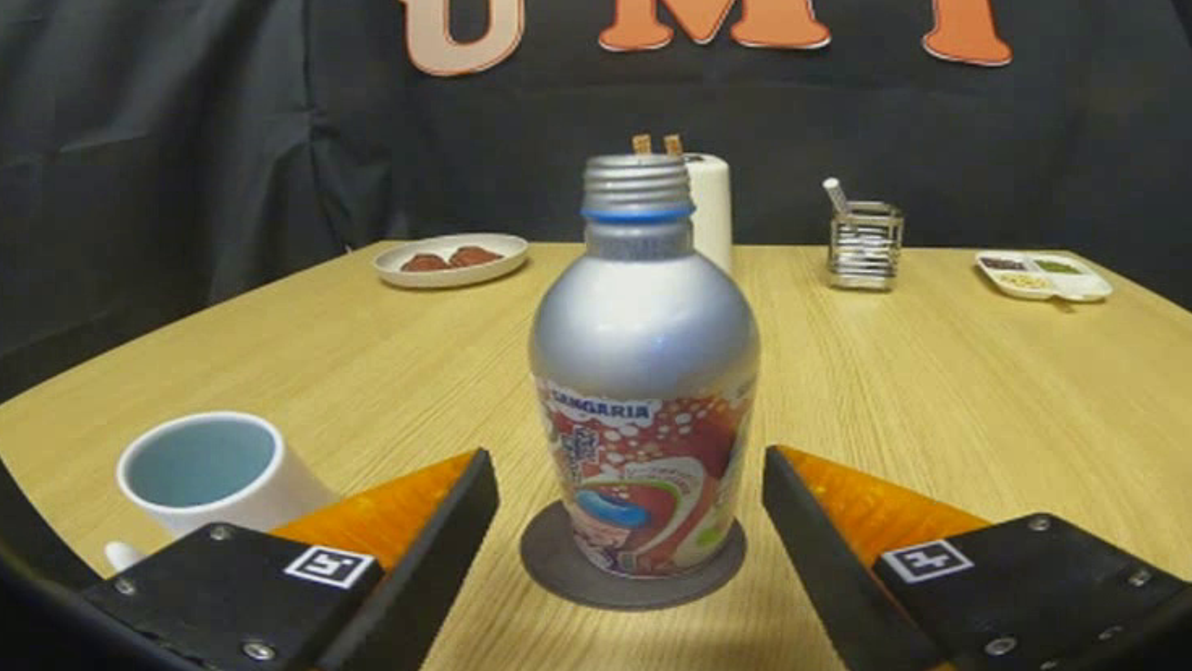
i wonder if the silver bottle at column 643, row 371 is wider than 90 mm no
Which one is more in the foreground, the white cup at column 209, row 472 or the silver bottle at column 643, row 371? the silver bottle
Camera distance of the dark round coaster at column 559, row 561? 20.6 cm
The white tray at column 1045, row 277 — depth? 48.5 cm
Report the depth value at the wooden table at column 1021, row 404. 30.1 cm
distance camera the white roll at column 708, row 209 54.8 cm
